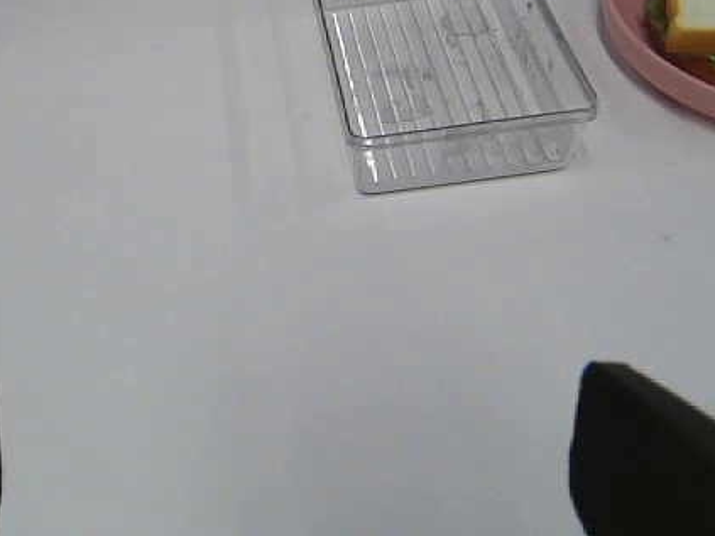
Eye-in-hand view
### Is the surface at (x=87, y=73) or the surface at (x=244, y=269) the nearer one?
The surface at (x=244, y=269).

### Tell me whether the surface at (x=399, y=448) is closer to the camera than the plate located at (x=638, y=26). (Y/N)
Y.

### So how far away from us is the surface at (x=272, y=518) in this picture?
Approximately 36.3 centimetres.

### How far off is the surface at (x=426, y=437) from whoever took this picture?
Approximately 38.6 centimetres.

### The surface at (x=105, y=73) or the surface at (x=546, y=327), farther from camera?
The surface at (x=105, y=73).

